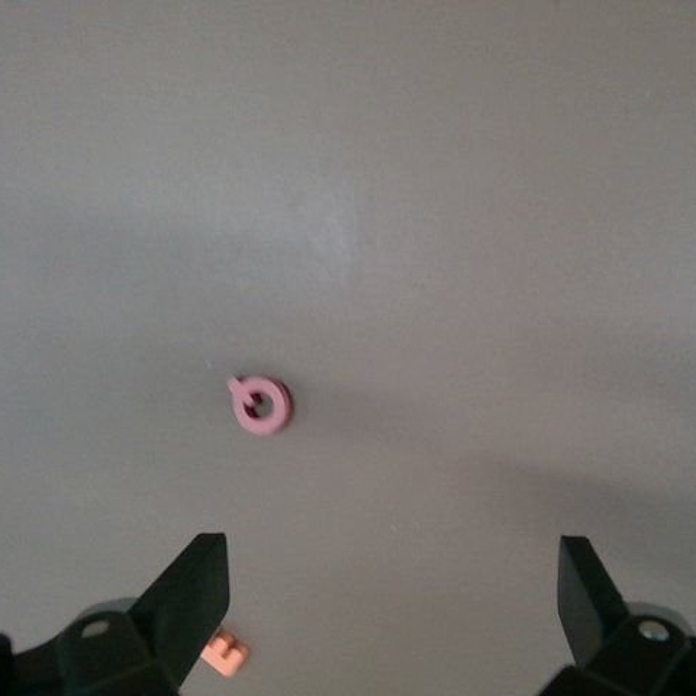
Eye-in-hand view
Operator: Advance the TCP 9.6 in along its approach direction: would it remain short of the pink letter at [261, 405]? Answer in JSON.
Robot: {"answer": false}
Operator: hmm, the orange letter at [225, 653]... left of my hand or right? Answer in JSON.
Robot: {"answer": "left"}
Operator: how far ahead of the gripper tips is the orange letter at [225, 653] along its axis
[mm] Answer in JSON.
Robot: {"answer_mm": 171}
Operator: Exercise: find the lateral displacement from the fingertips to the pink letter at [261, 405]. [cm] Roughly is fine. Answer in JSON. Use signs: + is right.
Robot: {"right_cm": -9}
